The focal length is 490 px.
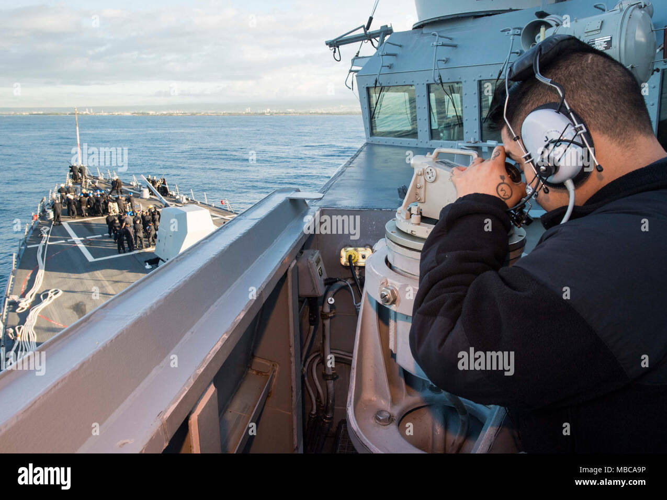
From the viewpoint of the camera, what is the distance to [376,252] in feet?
8.03

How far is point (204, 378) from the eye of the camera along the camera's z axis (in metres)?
1.73

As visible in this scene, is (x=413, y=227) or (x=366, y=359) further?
(x=366, y=359)

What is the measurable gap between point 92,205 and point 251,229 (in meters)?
28.2

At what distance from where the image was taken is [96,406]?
1.35 m

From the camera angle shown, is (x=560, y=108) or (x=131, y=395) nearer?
(x=560, y=108)

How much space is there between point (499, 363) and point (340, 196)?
3.80 metres

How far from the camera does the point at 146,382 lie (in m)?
1.56

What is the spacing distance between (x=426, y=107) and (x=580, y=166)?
9.05m

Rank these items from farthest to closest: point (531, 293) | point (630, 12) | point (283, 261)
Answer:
point (630, 12) → point (283, 261) → point (531, 293)

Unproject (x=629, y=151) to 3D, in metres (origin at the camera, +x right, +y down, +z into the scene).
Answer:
(0.69, -0.23, 1.14)

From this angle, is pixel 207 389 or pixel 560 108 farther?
pixel 207 389

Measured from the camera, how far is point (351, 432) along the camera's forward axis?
2.36 metres

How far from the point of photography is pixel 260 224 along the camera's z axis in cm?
320

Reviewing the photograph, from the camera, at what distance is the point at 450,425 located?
2522 mm

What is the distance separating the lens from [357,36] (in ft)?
39.7

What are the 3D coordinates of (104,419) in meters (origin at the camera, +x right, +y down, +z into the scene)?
(-0.64, 0.48, 1.36)

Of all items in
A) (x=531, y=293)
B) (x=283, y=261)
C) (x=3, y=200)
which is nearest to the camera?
(x=531, y=293)

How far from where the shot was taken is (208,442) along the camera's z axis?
1.84 metres

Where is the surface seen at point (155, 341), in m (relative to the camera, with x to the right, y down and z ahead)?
(-0.62, 0.32, 1.69)

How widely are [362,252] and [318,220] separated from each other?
456 mm

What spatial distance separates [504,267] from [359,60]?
11522 millimetres

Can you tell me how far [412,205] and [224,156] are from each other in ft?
251
